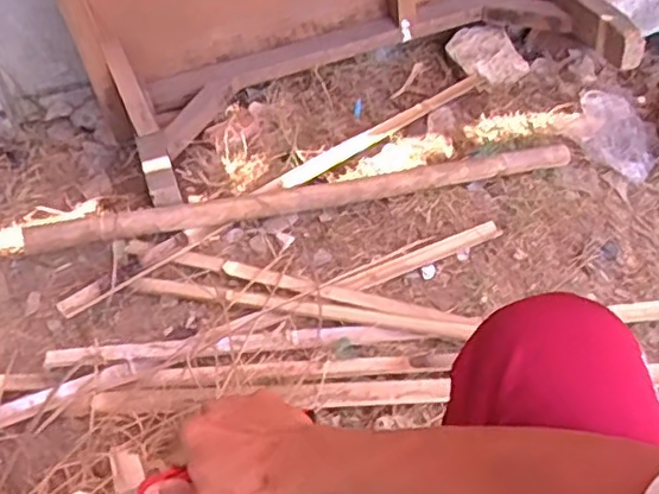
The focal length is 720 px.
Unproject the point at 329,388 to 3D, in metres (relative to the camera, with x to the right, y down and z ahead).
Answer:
(0.000, 0.185, 0.937)

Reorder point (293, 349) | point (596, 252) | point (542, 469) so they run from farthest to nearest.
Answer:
1. point (596, 252)
2. point (293, 349)
3. point (542, 469)

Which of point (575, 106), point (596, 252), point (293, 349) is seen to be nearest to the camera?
point (293, 349)

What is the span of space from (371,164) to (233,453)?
0.857 meters

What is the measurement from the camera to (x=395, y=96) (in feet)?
4.640

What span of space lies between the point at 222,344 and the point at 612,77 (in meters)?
1.005

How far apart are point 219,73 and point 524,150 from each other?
589 millimetres

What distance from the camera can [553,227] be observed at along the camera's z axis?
1142 mm

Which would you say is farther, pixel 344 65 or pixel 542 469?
pixel 344 65

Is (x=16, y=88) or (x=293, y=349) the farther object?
(x=16, y=88)

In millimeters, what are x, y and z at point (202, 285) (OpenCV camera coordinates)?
(-186, 57, 1064)

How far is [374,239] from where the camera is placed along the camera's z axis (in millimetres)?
1141

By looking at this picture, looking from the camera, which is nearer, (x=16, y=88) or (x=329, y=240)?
(x=329, y=240)

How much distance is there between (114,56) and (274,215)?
390mm

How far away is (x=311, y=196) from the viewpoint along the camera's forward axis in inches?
45.40

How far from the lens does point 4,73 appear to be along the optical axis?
4.527 feet

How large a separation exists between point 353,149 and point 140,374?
0.556 m

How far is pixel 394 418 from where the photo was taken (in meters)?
0.899

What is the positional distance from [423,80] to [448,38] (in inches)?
5.20

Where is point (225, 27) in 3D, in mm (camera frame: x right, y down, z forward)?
(-192, -403, 1332)

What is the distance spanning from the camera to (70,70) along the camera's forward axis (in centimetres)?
138.9

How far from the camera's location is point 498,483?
1.219ft

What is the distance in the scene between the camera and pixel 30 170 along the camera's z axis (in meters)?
1.277
